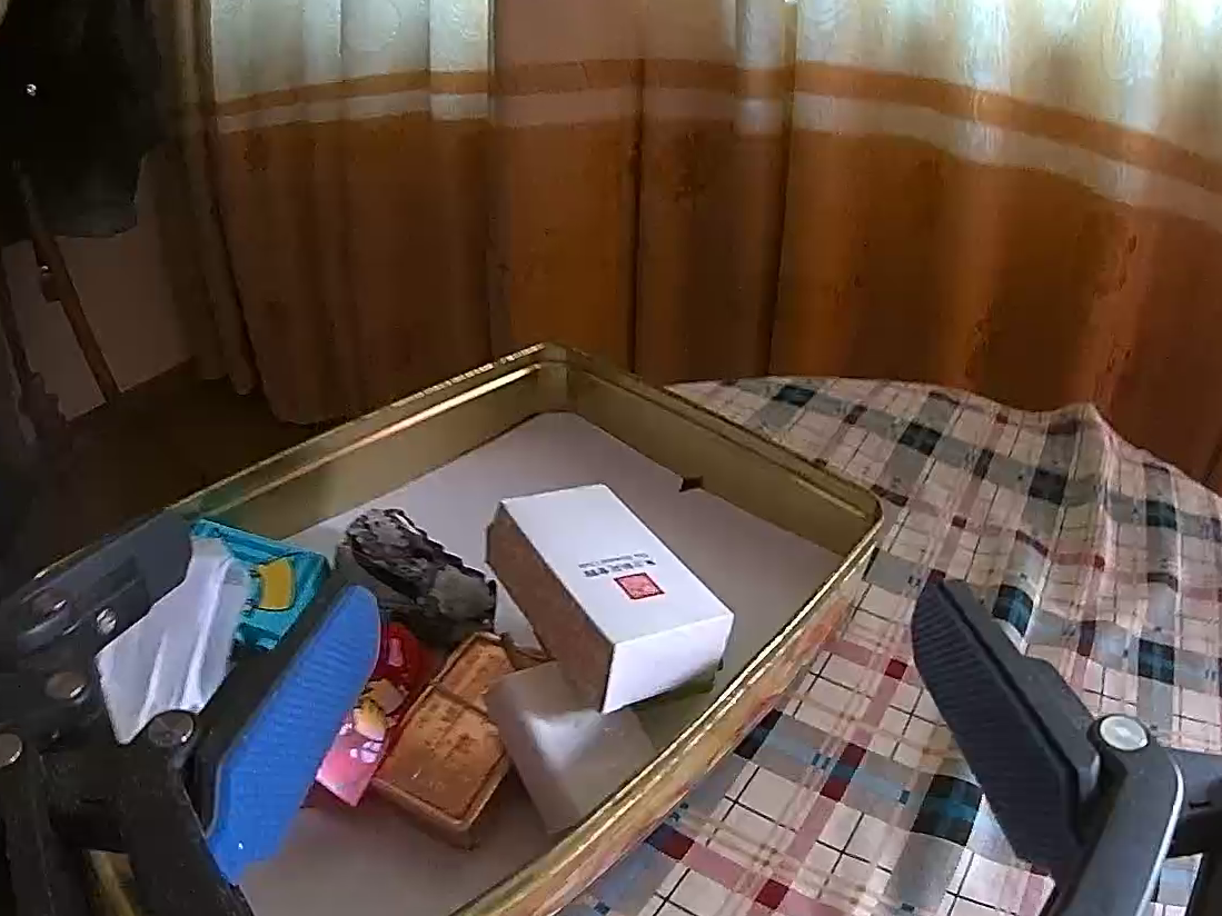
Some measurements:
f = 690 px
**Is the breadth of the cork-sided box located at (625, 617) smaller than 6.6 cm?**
yep

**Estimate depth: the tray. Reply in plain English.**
Somewhere near 33.7 cm.

